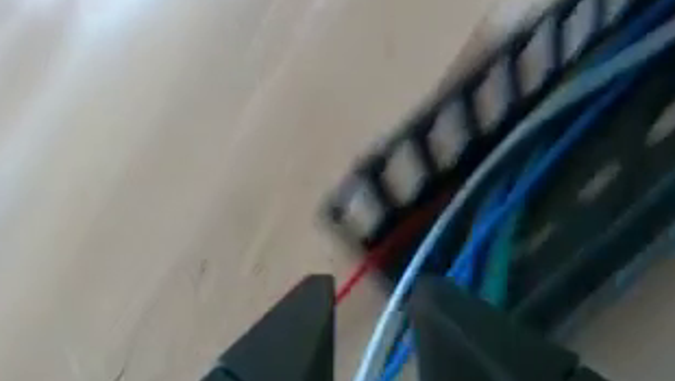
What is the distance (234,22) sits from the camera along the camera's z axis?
24.5 centimetres

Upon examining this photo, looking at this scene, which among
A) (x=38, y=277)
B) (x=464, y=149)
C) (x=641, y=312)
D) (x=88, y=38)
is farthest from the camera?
(x=88, y=38)

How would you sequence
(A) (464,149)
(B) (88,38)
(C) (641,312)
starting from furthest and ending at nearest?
(B) (88,38) → (A) (464,149) → (C) (641,312)

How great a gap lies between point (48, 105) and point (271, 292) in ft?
0.388

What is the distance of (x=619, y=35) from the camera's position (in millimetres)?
198

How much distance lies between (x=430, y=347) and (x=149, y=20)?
0.665ft

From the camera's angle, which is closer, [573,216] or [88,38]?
[573,216]

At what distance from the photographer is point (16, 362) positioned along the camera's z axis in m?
0.217

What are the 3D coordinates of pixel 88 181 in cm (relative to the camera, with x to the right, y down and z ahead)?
(-8.5, -0.3, 23.6)

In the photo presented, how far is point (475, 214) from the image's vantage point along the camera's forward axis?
18.9 cm

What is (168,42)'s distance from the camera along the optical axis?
0.250 metres

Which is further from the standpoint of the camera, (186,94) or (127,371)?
(186,94)

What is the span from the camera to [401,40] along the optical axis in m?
0.223

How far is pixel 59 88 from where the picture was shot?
256 millimetres

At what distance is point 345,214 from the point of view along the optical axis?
8.03 inches

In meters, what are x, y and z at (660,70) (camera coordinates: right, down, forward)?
(0.087, -0.032, 0.194)

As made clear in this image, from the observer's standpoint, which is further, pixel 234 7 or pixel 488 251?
pixel 234 7

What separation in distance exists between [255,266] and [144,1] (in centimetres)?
11.8

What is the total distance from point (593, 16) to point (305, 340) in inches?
6.23

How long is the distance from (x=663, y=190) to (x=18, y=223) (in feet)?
0.657

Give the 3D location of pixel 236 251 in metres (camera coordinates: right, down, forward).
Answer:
(-0.031, 0.018, 0.211)

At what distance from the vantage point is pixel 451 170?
0.197 meters

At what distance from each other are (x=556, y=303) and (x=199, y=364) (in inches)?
3.89
